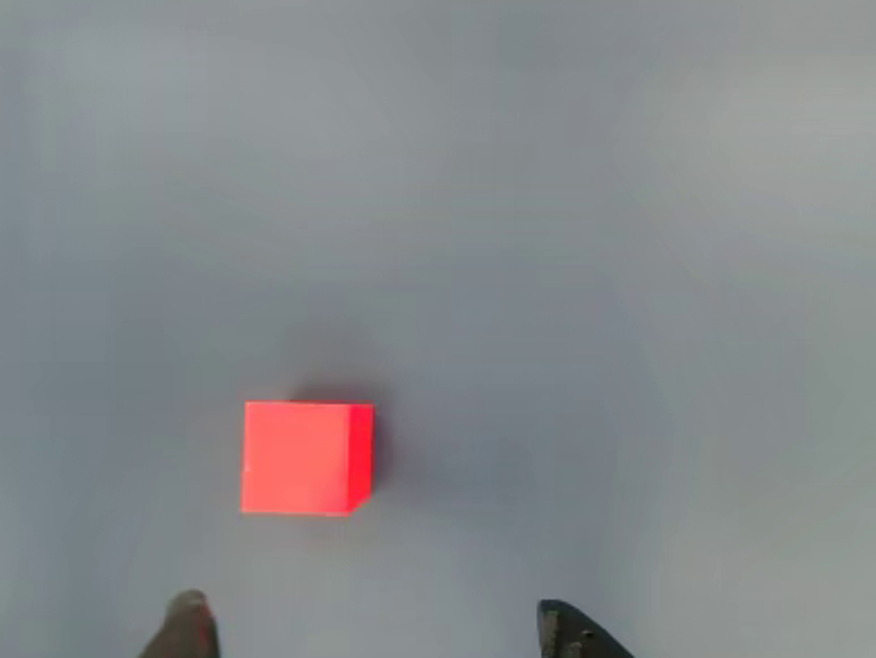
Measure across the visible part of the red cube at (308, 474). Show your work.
Real span ≈ 3.1 cm
Edge pixels: (308, 400), (308, 515)
Apparent span = 515 − 400 = 115 px
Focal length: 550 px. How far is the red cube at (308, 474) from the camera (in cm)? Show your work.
Distance = focal length × real span / apparent span = 550 × 3.1 / 115 = 14.8 cm
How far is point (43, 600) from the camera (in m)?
0.186
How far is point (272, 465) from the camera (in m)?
0.148
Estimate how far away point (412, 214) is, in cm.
16.8
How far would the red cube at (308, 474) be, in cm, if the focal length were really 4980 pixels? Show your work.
Distance = focal length × real span / apparent span = 4980 × 3.1 / 115 = 134.2 cm
